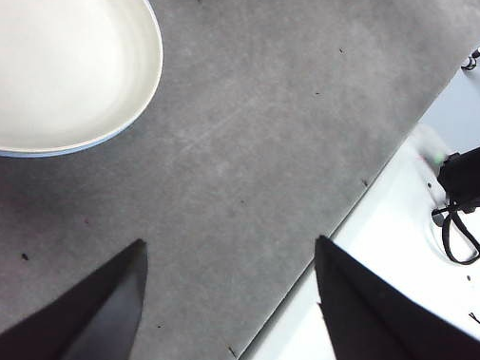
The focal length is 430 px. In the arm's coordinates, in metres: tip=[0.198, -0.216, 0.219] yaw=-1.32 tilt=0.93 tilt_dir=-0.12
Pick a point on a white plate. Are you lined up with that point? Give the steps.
White plate: pixel (42, 42)
Where the gripper would land if lowered vertically: (101, 323)
Offset right in the picture ~ -0.072 m
Offset up in the picture ~ 0.189 m
Picture right, in the arm's axes = (cos(yaw), sin(yaw)) = (cos(-1.32), sin(-1.32)) = (0.248, -0.969)
Picture up, in the arm's axes = (-sin(yaw), cos(yaw)) = (0.969, 0.248)
Move = offset right * picture right + offset up * picture up = -0.072 * (0.248, -0.969) + 0.189 * (0.969, 0.248) = (0.165, 0.117) m
Target = tip + move = (0.198, -0.216) + (0.165, 0.117) = (0.363, -0.099) m
Length of the move = sqrt(0.165**2 + 0.117**2) = 0.202 m
Lined up (within 0.02 m)? 0.202 >= 0.02, so no
